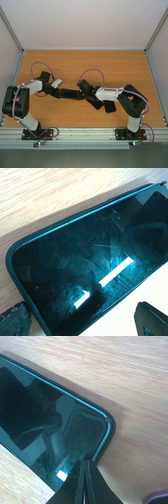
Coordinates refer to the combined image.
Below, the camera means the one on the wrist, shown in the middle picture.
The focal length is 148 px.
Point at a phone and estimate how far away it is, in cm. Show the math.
Position in the image: (95, 262)
Opposite edges: (80, 212), (123, 299)
Size in the image = √((123 − 80)² + (299 − 212)²) = 97 px
True size ≈ 7.7 cm
Depth = focal length × true size ÷ size in the image = 148 × 7.7 ÷ 97 = 11.7 cm
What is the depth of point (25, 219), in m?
0.099
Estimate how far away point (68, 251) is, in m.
0.102
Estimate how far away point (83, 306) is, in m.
0.108
